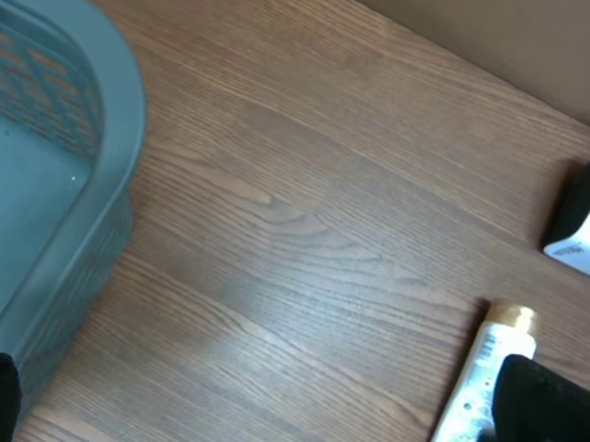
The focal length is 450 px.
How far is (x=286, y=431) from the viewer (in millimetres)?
444

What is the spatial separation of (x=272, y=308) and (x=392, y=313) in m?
0.12

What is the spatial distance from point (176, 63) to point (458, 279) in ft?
1.25

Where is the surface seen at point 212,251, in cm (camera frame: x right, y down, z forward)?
(-8.5, 3.1, 45.8)

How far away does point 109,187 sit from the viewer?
18.4 centimetres

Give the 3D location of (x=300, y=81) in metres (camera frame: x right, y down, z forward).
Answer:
(0.005, -0.154, 0.502)

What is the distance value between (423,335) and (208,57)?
0.37 metres

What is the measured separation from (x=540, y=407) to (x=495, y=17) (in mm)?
489

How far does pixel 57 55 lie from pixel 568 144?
0.54 meters

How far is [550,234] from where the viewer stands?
1.686 ft

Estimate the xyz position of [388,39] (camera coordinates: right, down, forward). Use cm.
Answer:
(10.5, -20.6, 52.7)

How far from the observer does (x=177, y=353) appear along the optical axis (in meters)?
0.44

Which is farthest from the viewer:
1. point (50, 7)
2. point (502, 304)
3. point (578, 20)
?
point (502, 304)

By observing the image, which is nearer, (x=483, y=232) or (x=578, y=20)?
(x=578, y=20)

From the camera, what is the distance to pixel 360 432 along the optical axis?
0.46 meters

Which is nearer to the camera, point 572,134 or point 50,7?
point 50,7

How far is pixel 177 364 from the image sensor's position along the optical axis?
1.427 ft

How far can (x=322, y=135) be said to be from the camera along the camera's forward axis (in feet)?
1.63

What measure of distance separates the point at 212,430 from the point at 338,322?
162 mm

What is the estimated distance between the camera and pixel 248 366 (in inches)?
17.58

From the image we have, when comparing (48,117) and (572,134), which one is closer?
(48,117)

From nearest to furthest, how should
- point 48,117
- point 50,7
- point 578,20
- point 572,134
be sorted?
1. point 50,7
2. point 48,117
3. point 578,20
4. point 572,134

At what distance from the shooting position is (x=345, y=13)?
52.4 cm
